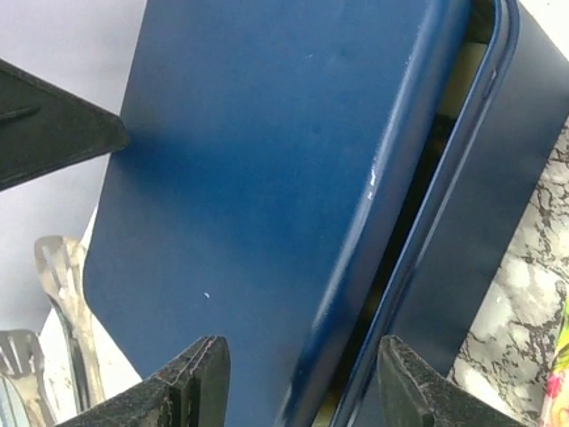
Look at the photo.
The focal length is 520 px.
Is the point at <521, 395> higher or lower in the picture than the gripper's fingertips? lower
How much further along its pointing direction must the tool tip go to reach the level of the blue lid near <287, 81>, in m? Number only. 0.08
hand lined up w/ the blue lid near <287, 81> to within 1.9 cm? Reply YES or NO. NO
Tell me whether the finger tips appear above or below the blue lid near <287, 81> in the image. below
